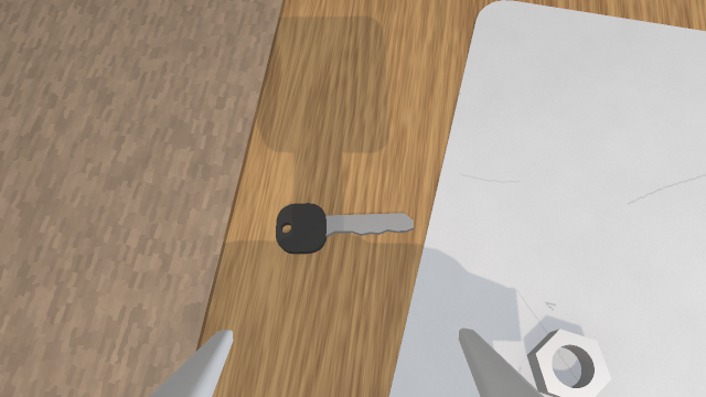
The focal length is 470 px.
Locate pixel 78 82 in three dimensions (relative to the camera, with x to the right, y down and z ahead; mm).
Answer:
(-704, -299, 1217)

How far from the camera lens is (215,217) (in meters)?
1.05

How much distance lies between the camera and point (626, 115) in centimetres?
18.3

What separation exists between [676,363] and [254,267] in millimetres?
143

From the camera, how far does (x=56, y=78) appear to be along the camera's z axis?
4.020 feet

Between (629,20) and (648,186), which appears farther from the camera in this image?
(629,20)

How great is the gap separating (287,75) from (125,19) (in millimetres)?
1304

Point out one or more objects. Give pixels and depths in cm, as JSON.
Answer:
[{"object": "nut", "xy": [586, 357], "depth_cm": 14.6}, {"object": "key", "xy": [323, 226], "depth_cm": 17.4}]

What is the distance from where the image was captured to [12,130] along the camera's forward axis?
46.28 inches

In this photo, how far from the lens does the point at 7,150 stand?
1.16 m

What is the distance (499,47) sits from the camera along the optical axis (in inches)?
7.81

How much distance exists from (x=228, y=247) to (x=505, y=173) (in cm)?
10.7

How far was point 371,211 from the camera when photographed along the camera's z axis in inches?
7.03

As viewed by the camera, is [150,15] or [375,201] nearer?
[375,201]

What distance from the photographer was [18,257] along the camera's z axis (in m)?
1.05

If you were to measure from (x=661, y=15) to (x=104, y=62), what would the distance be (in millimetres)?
1323

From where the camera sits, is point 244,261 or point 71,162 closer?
point 244,261

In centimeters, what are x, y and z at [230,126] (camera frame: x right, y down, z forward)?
(-29.6, -17.4, 113.9)
